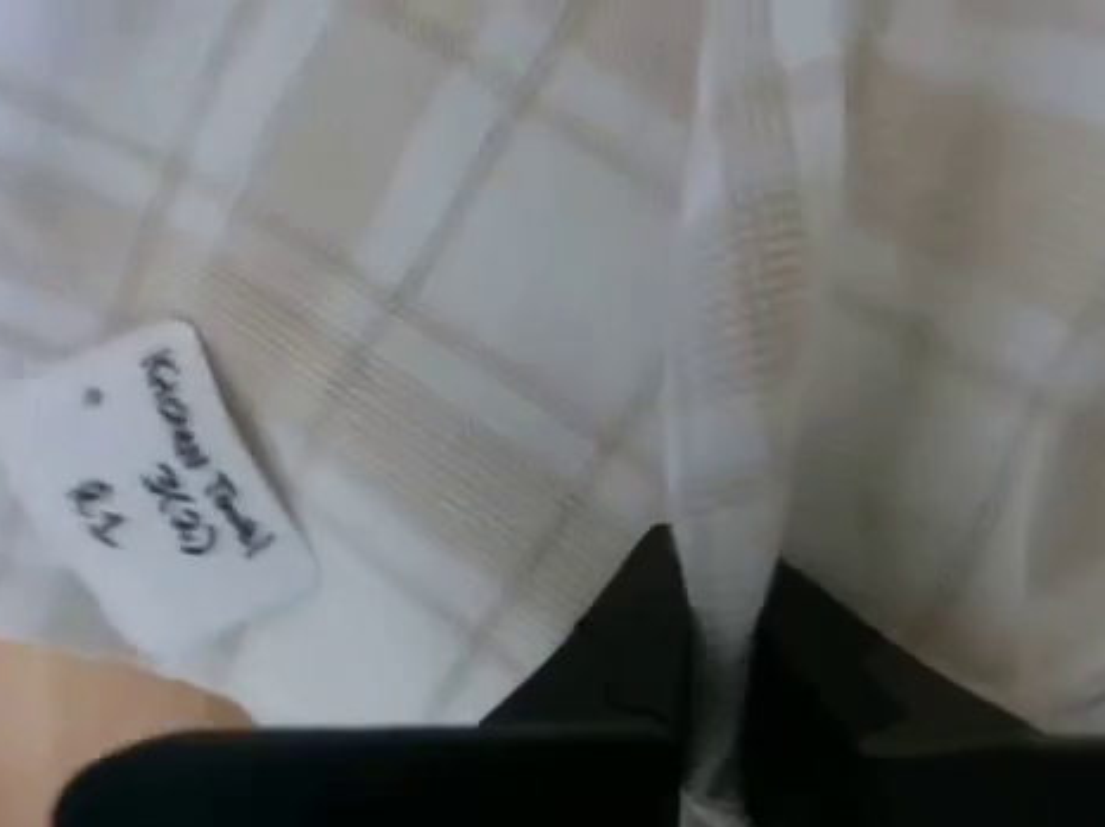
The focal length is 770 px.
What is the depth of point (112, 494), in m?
0.14
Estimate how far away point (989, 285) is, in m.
0.12
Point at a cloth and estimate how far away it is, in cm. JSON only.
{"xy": [871, 283], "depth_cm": 11.8}
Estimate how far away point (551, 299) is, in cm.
12.4
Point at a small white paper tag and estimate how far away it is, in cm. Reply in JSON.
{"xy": [138, 484], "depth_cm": 13.5}
